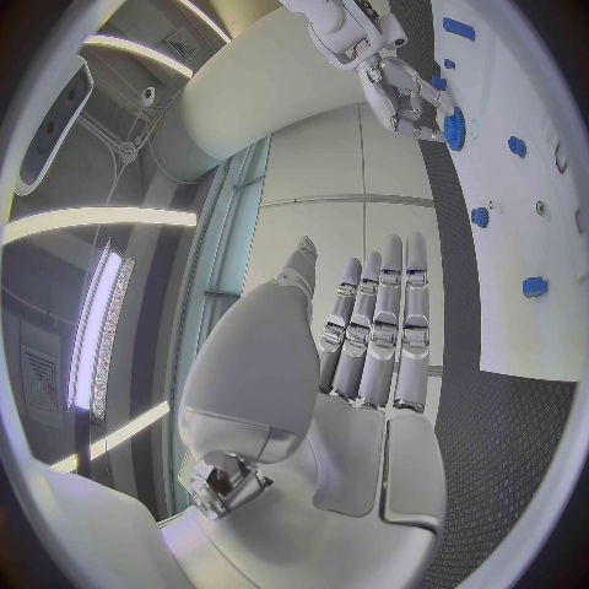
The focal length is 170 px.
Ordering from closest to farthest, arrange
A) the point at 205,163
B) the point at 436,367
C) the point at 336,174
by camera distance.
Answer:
the point at 436,367, the point at 336,174, the point at 205,163

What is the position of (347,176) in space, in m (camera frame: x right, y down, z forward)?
(0.339, -0.659, 0.980)

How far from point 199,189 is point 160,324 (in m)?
1.273

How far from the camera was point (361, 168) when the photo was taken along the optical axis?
0.946 metres

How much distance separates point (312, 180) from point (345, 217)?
1.179ft

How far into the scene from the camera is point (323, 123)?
111.4cm

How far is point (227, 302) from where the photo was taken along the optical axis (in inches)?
67.49

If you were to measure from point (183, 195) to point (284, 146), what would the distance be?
1.233 meters

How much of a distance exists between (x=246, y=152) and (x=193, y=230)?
1300mm

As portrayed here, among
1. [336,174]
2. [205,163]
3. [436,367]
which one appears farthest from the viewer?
[205,163]

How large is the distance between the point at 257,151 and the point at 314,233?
174.1 cm

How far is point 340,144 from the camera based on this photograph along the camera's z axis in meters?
1.029

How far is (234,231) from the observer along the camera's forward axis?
1873 mm

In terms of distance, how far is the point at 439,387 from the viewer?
0.660 m

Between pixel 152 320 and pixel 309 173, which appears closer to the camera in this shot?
pixel 309 173

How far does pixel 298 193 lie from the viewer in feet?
3.687

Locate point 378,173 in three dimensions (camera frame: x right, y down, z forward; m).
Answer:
(0.527, -0.650, 0.897)

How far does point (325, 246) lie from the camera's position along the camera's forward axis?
99.5cm

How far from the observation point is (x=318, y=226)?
1.032 metres

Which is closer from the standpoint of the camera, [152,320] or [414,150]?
[414,150]

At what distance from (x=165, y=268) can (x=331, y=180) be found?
1737 millimetres

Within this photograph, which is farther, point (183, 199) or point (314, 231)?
point (183, 199)

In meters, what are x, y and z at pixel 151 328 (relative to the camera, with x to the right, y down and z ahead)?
(-1.509, 0.248, 1.323)
